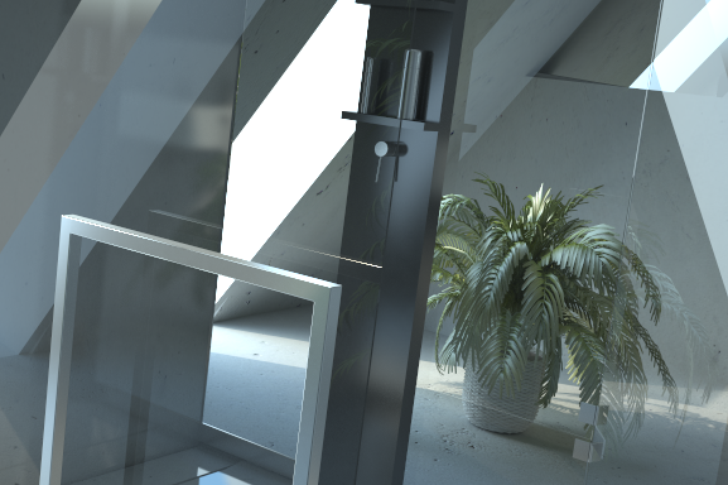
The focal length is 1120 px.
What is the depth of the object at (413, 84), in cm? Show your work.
Edges: (415, 48), (407, 119)
Physical size ≈ 17.9 cm
Size in the image = sqrt((415 - 407)^2 + (119 - 48)^2) = 71 px
Depth = focal length * physical size / size in the image = 1120 * 17.9 / 71 = 282.4 cm
